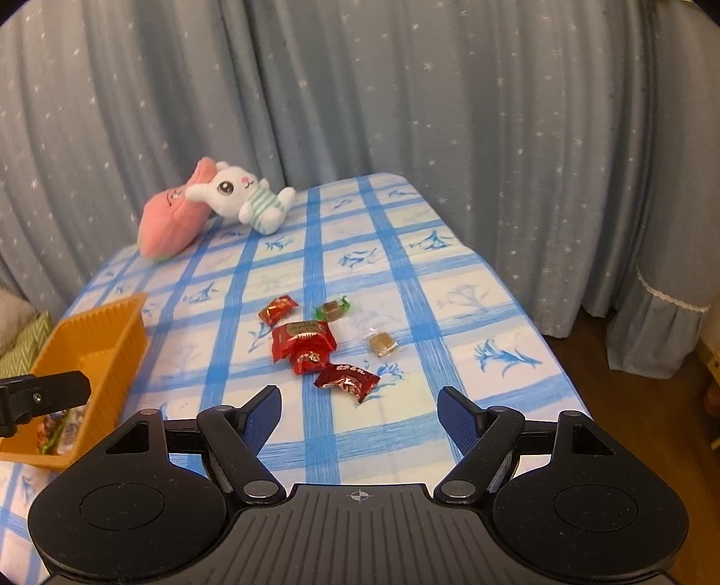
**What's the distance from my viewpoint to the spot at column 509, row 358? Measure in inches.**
11.6 in, roughly.

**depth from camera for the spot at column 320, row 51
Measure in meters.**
Looks like 0.619 m.

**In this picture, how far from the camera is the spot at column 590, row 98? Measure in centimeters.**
65.5 cm.

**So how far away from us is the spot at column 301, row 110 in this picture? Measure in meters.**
Approximately 0.672 m.

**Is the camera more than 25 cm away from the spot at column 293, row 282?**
Yes.

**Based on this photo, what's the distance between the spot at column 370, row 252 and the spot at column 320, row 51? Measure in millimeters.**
I'd say 556 mm.

